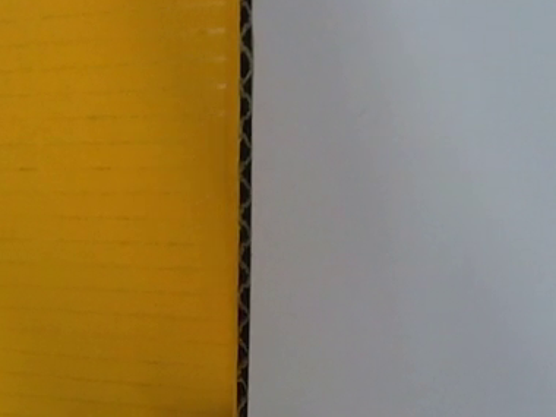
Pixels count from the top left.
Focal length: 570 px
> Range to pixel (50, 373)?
11.9cm
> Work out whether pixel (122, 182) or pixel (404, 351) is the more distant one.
Pixel (404, 351)
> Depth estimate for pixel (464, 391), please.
22.8cm
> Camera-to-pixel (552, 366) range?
25.1cm
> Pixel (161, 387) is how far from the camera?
11.4cm
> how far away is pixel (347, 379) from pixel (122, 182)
12.6cm
